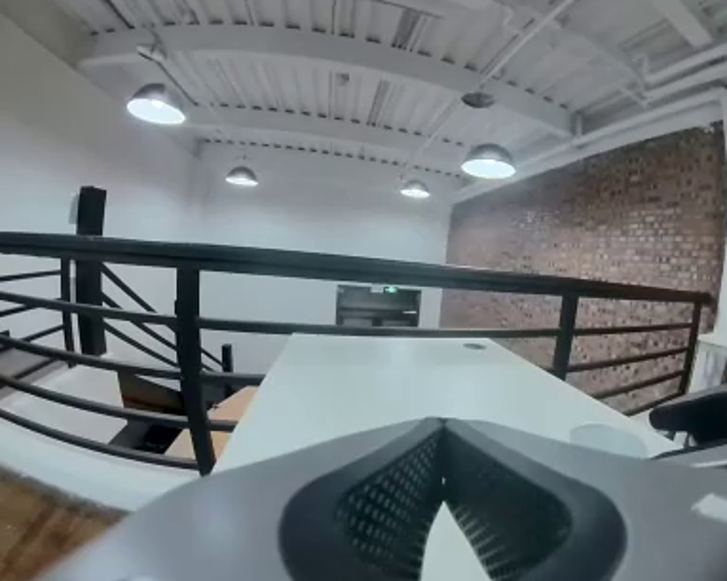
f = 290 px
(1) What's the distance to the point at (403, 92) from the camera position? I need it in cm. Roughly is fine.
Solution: 304cm
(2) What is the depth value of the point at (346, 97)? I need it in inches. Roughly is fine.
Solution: 134in
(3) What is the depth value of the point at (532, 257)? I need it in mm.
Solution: 3339mm
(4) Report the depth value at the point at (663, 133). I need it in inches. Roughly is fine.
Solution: 55in
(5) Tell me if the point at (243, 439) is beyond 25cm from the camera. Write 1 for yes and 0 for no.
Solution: 1
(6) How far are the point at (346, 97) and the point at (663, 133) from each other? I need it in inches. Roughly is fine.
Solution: 144in
